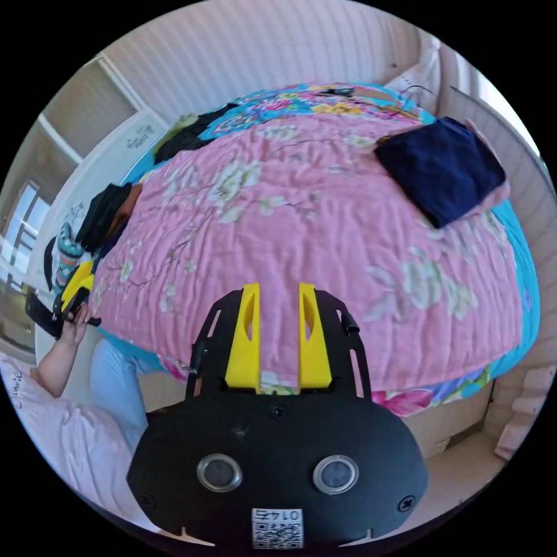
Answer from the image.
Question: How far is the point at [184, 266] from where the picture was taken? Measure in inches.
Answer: 12.0in.

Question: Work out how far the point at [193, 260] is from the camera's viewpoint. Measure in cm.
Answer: 30.4cm.

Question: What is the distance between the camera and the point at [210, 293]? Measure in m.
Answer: 0.269m.

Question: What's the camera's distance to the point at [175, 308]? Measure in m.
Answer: 0.281m.

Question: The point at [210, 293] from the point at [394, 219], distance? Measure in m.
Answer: 0.348m.

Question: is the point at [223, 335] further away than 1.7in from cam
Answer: Yes.

